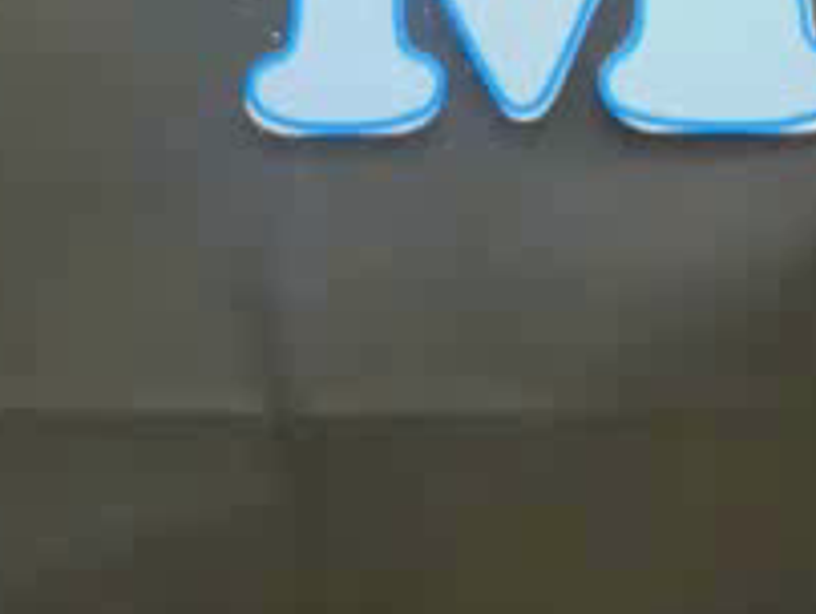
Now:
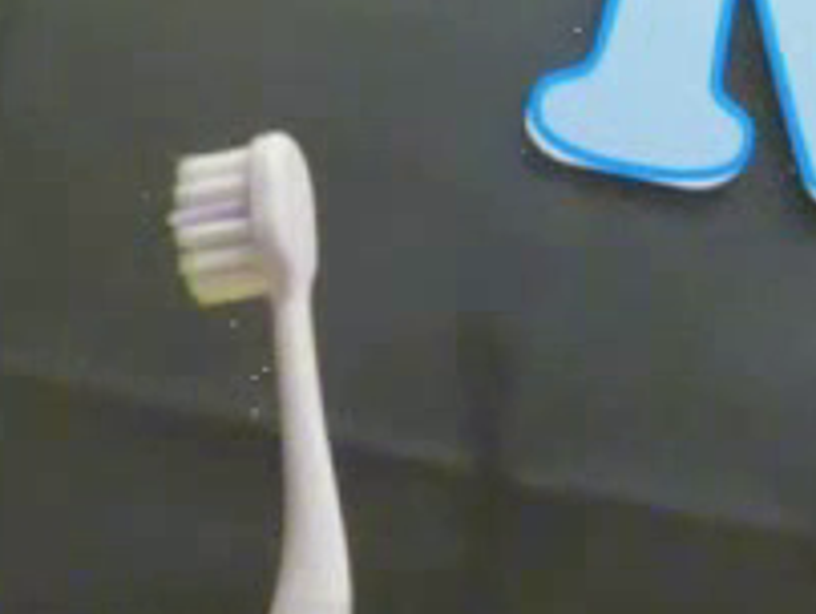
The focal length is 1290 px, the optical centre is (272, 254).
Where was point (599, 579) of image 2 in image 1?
[400, 482]
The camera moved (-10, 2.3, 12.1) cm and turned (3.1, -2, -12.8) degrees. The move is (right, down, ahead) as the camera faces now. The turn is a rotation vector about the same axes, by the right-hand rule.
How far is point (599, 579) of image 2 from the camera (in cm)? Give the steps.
Match in image 1: (400, 482)
Lens distortion: too large to triangulate
Depth by eye ≈ 59.3 cm
